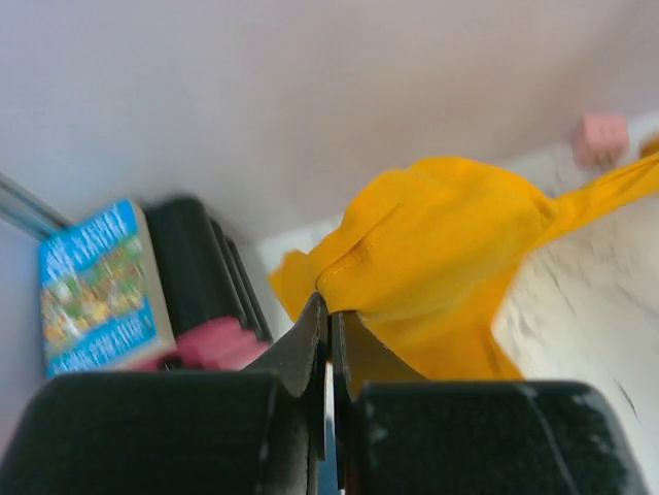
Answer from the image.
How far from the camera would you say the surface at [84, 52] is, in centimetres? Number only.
35.6
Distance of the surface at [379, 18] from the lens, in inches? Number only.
16.0
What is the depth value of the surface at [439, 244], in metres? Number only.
0.139
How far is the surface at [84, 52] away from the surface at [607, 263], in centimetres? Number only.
68.9
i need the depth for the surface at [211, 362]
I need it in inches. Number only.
20.5
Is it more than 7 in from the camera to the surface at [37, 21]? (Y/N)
Y
